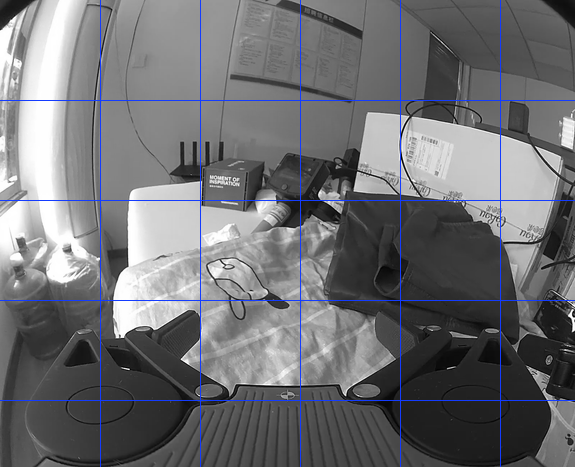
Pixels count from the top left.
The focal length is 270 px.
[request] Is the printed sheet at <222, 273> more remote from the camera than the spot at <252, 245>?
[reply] no
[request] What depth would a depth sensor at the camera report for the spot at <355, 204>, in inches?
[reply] 14.9
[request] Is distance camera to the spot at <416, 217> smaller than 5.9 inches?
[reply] no
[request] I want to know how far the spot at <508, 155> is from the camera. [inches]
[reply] 12.1
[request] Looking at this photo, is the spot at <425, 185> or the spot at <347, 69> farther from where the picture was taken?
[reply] spot at <347, 69>
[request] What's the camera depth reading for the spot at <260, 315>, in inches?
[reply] 10.6
